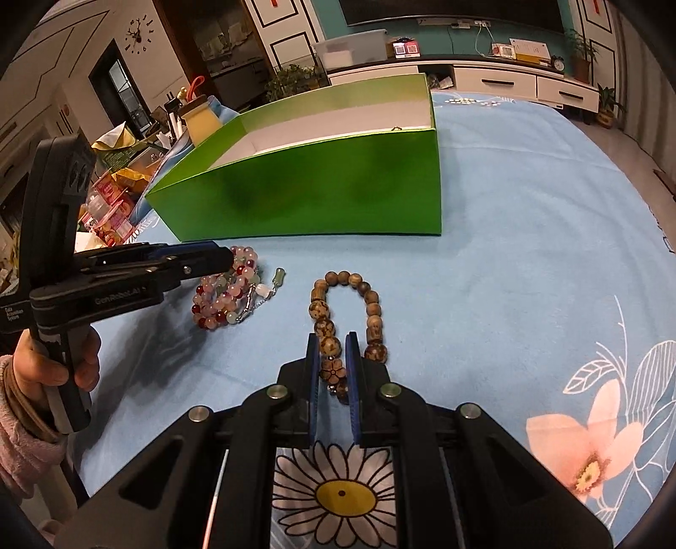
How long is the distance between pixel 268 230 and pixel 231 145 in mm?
215

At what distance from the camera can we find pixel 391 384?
0.081 meters

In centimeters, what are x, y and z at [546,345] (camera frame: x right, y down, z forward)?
(10.8, 3.6, 9.6)

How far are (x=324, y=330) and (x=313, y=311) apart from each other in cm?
1.5

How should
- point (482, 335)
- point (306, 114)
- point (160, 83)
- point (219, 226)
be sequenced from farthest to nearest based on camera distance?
point (160, 83) > point (306, 114) > point (219, 226) > point (482, 335)

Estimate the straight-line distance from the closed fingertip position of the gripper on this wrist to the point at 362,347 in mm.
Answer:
14

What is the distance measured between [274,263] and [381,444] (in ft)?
0.495

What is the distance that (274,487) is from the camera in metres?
0.089

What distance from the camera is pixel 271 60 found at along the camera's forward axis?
5.092 ft

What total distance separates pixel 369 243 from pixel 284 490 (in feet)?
0.514

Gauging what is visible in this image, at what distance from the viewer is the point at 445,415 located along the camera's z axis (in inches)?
2.70

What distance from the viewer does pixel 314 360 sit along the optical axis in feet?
0.325

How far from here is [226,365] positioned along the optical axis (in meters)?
0.145

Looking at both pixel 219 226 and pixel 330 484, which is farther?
pixel 219 226

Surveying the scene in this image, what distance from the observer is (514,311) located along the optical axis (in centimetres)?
11.4

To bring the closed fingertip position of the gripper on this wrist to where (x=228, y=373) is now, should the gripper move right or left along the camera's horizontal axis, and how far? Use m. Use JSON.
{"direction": "left", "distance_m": 0.065}

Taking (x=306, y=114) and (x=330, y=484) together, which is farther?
(x=306, y=114)

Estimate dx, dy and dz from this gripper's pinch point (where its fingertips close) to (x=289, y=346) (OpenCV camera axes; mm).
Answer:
(-27, 4, 13)

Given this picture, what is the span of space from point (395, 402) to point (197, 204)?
0.215 m

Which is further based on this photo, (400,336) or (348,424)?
(400,336)

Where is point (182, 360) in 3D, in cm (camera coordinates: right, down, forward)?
(-10.9, 6.1, 15.7)

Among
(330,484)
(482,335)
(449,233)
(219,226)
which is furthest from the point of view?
(219,226)

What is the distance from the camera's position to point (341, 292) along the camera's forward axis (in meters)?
0.156

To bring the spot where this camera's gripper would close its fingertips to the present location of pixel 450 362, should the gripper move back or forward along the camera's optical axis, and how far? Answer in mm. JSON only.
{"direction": "back", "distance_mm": 18}

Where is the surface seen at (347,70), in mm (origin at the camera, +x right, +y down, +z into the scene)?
(84, -1348, 1330)

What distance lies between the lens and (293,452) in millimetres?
101

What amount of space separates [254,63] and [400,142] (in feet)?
13.312
